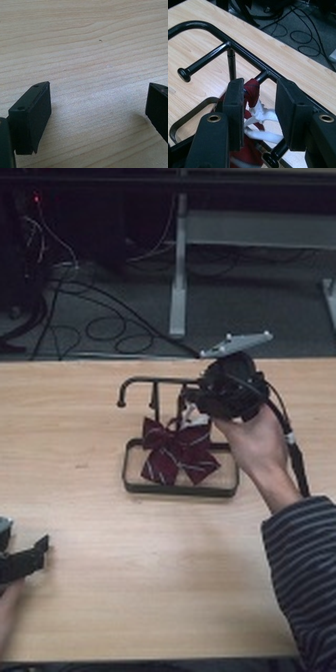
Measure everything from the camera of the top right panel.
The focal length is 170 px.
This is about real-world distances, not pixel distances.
Input: How far would I have to move to get from pixel (220, 95) to pixel (168, 102) in a straight line? Reply in plain English.
Output: The estimated distance from pixel (168, 102) to pixel (220, 95) is 3.9 inches.
Input: Pixel (335, 102) and pixel (233, 119): which is further from the camera? Reply in plain English.
Output: Given pixel (335, 102) and pixel (233, 119), the farther one from the lens is pixel (335, 102).
Input: Please tell me whether pixel (320, 32) or pixel (168, 102) is farther from the camera. Reply in plain English.
Output: Ranking pixel (320, 32) and pixel (168, 102) by depth, the farther comes out as pixel (320, 32).
Input: In this image, which is closer: pixel (264, 38) or pixel (220, 95)? Reply in plain English.
Output: Between pixel (264, 38) and pixel (220, 95), the one that comes first in depth is pixel (220, 95).
Input: Find the distance between pixel (287, 118) and the camera. Reply in plain English.
Output: Pixel (287, 118) lies at roughly 3.3 inches from the camera.
Input: Between pixel (264, 38) and pixel (335, 102), what's the distance? Reply in plain English.
Output: As the crow flies, pixel (264, 38) to pixel (335, 102) is 8.9 inches.
Input: Pixel (287, 118) to pixel (320, 32), how far? Reply in plain English.
Output: The 3D distance between pixel (287, 118) and pixel (320, 32) comes to 62.4 inches.
